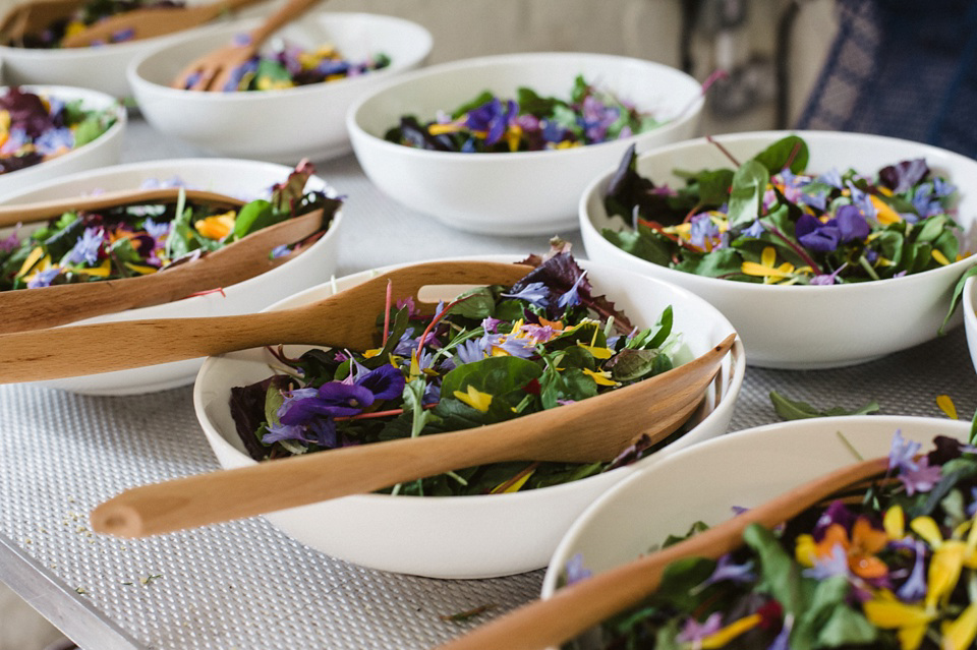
To grasp the wooden spoon handle near column 293, row 482, the gripper must open about 1.9 cm.
The estimated distance from the wooden salad fork near column 417, row 456 to the large white salad bowl near column 466, row 518 is 3.4 cm.
End to end, the salad bowl filled with greens near column 455, row 395 spans about 26.1 cm.
Tip to tip, the wooden salad fork near column 417, row 456 measures about 27.0 cm.
